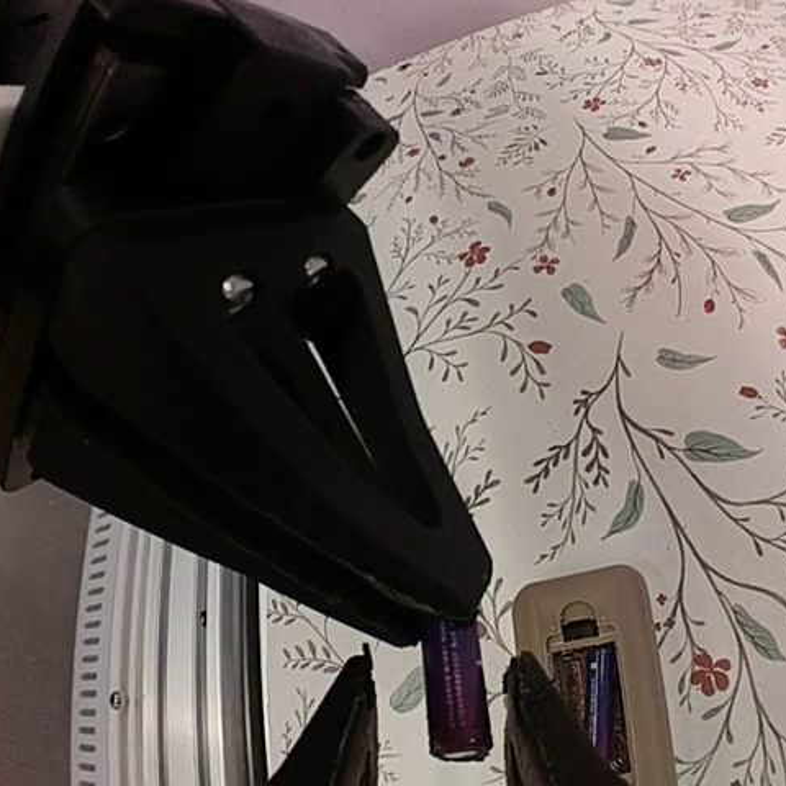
Robot, is the purple battery at (456,695) under 3 cm from your finger tips?
a: No
b: Yes
Answer:
b
Forward gap along the gripper's pointing direction between gripper tips and the floral cloth at (660,220)?
a: 22.7 cm
b: 46.0 cm
Answer:
a
Before approaching the floral cloth at (660,220), how far must I move horizontally and vertically to be lined up?
a: right 12.4 cm; down 5.2 cm
b: left 12.4 cm; up 5.2 cm
c: left 12.4 cm; down 5.2 cm
d: right 12.4 cm; up 5.2 cm
Answer:
d
